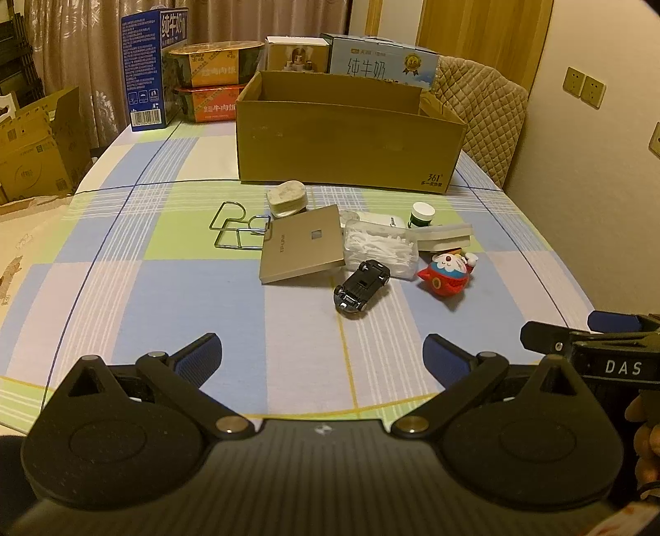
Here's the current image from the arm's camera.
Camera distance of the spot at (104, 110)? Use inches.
Roughly 50.0 inches.

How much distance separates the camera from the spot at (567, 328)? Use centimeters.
Roughly 14.0 centimeters.

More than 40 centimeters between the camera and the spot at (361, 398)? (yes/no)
No.

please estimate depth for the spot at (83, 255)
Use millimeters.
Roughly 309 millimeters.

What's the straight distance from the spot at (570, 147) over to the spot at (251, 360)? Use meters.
Roughly 1.059 meters.

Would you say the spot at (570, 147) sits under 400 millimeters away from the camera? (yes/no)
No.

